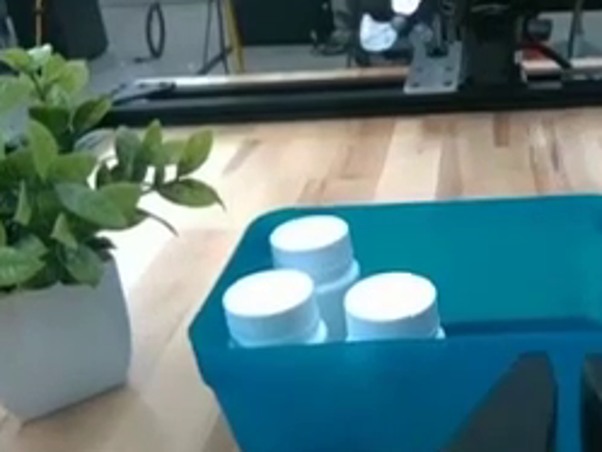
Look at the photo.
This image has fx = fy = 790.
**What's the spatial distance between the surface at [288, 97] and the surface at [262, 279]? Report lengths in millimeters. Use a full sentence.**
A straight line from the surface at [288, 97] to the surface at [262, 279] would be 511 mm long.

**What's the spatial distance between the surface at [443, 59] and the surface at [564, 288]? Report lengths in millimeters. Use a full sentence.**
A straight line from the surface at [443, 59] to the surface at [564, 288] would be 460 mm long.

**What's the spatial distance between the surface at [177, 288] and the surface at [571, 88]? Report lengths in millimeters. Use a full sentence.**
A straight line from the surface at [177, 288] to the surface at [571, 88] would be 444 mm long.

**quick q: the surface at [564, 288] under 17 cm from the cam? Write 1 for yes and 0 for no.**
0

